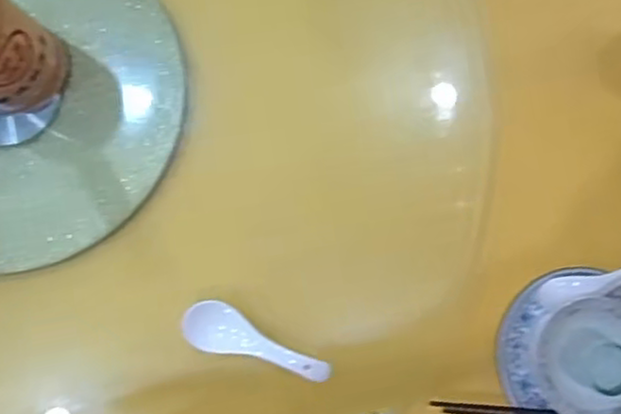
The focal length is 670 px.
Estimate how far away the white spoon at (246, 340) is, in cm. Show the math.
Edge pixels: (181, 325), (330, 365)
Actual size across the view ~ 13.5 cm
Apparent size = sqrt((330 - 181)**2 + (365 - 325)**2) = 154 px
Distance from the camera = focal length * actual size / apparent size = 670 * 13.5 / 154 = 58.7 cm
